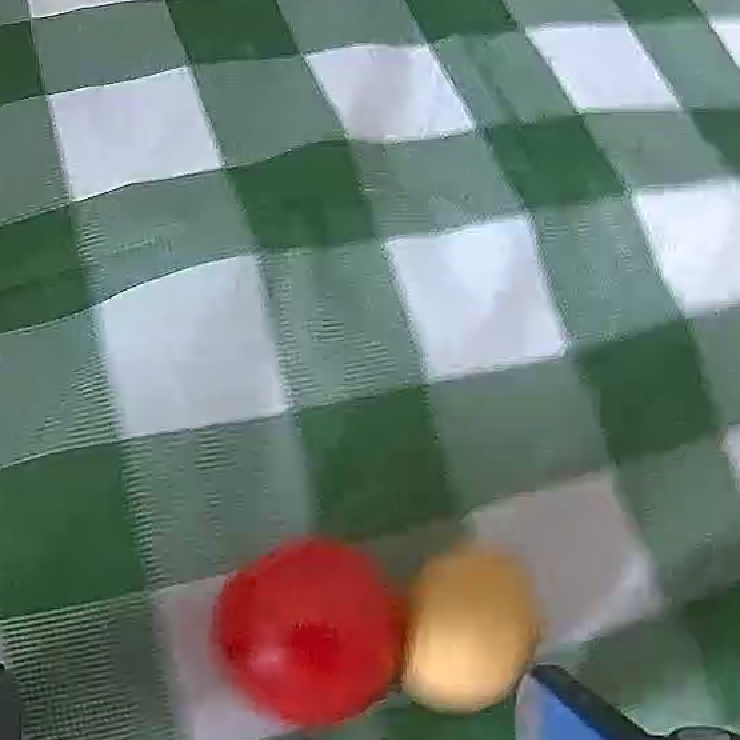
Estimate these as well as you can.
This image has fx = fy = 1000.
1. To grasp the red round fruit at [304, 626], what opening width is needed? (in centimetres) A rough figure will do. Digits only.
3
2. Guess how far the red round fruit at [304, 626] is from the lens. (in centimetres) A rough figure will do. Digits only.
15
